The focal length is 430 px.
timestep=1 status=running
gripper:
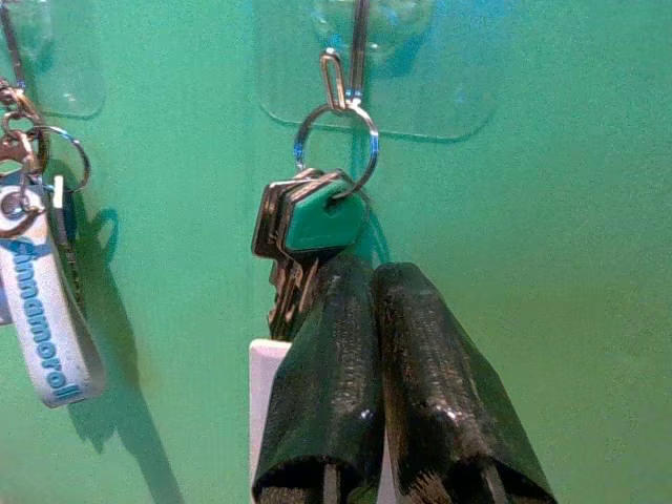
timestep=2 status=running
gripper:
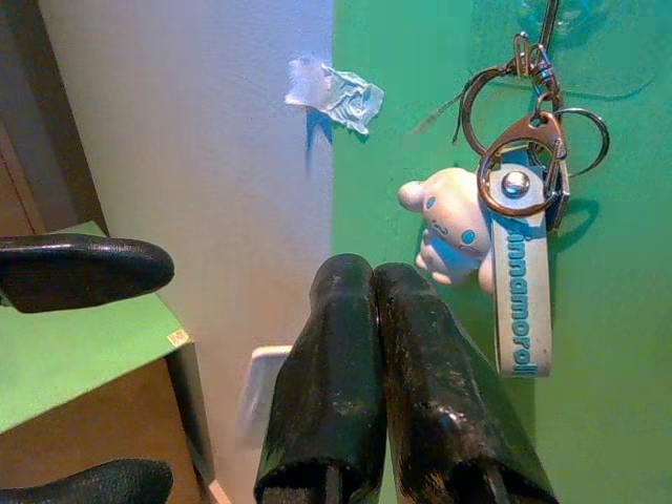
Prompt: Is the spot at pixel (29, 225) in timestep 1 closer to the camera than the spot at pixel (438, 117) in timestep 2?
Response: Yes

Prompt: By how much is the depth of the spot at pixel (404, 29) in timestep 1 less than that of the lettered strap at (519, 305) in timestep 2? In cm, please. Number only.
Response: 3.5

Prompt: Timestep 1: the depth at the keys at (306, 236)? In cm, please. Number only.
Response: 9.9

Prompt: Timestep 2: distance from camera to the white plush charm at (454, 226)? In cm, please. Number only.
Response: 14.2

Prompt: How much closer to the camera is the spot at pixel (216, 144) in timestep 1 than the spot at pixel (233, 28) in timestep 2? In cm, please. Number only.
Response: 14.4

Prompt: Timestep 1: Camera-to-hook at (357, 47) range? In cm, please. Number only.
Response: 9.7

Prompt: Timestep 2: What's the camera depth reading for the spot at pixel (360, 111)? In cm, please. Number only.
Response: 19.5

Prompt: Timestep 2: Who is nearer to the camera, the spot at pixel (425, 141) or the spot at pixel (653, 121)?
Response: spot at pixel (653, 121)

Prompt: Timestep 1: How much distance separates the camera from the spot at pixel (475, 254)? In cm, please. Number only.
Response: 10.3

